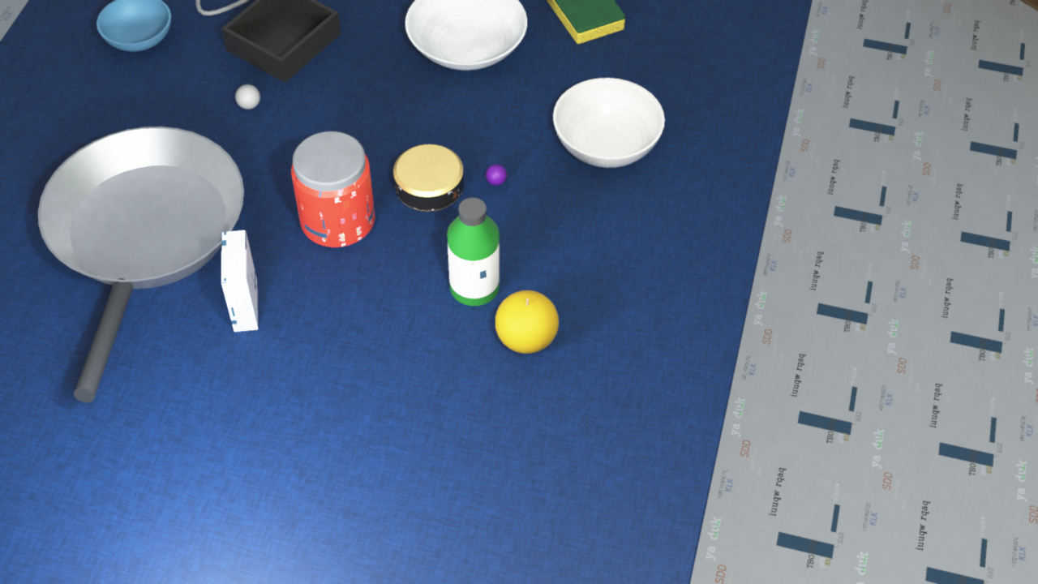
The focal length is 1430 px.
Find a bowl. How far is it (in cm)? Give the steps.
Pixel: (465, 31)
Edge pixels: (408, 35), (523, 35)
Size in the image = 523 - 408 = 115 px
Physical size ≈ 15.2 cm
Depth = focal length * physical size / size in the image = 1430 * 15.2 / 115 = 189.0 cm
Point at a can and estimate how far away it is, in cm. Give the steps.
Pixel: (428, 177)
Edge pixels: (394, 177), (463, 177)
Size in the image = 463 - 394 = 69 px
Physical size ≈ 8.3 cm
Depth = focal length * physical size / size in the image = 1430 * 8.3 / 69 = 172.0 cm
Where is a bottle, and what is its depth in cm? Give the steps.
Pixel: (473, 255)
Edge pixels: (448, 251), (499, 251)
Size in the image = 499 - 448 = 51 px
Physical size ≈ 5.6 cm
Depth = focal length * physical size / size in the image = 1430 * 5.6 / 51 = 157.0 cm
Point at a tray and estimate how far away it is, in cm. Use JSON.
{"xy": [281, 34], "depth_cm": 192.5}
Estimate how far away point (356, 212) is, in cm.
167.0
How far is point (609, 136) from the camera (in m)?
1.817
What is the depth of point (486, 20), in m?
1.936
